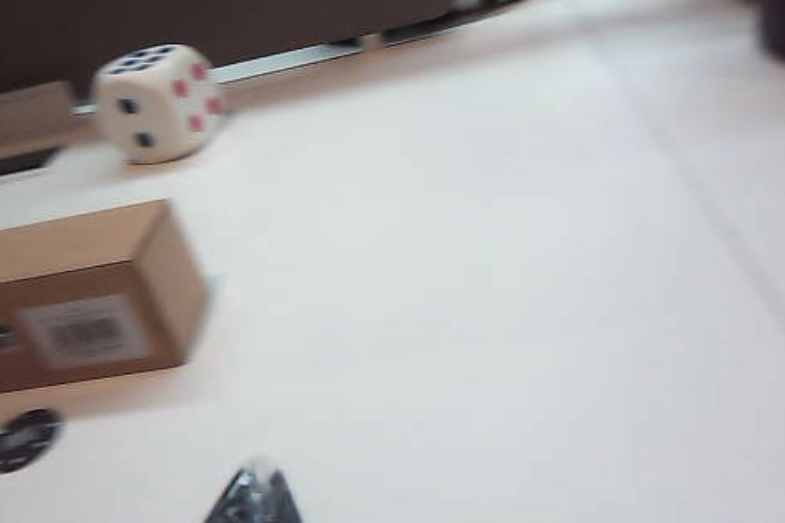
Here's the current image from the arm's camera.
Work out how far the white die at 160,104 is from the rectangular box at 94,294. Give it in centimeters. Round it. approx. 27 cm
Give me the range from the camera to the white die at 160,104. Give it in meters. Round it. approx. 0.62 m
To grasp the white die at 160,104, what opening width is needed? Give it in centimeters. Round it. approx. 11 cm
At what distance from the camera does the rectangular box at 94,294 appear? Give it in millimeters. approx. 377 mm
